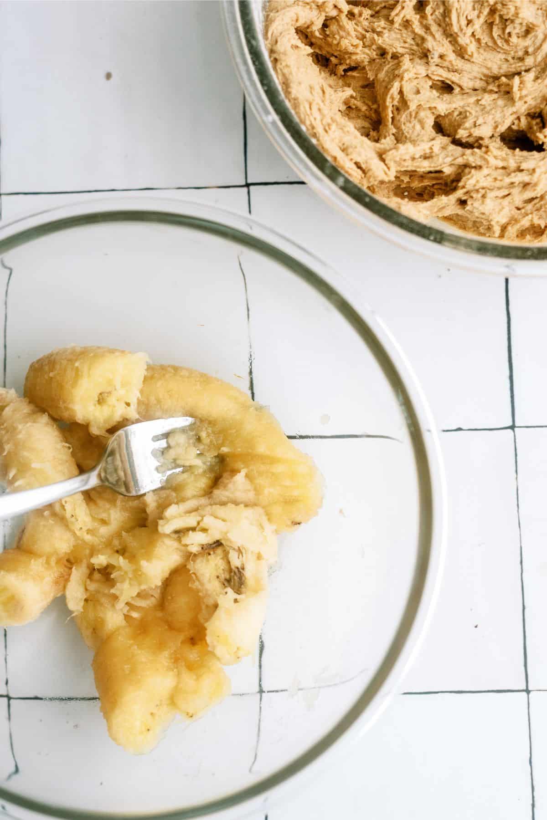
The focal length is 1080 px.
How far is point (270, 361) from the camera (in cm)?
42.0
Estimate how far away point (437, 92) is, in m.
0.445
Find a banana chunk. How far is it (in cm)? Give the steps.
Location: (240, 440)
Opposite edges: (150, 365), (317, 507)
Size in the image = sqrt((317 - 150)**2 + (507 - 365)**2) = 219 px
Real size ~ 8.0 cm
Depth = focal length * real size / size in the image = 1080 * 8.0 / 219 = 39.5 cm
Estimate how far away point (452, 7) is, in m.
0.435
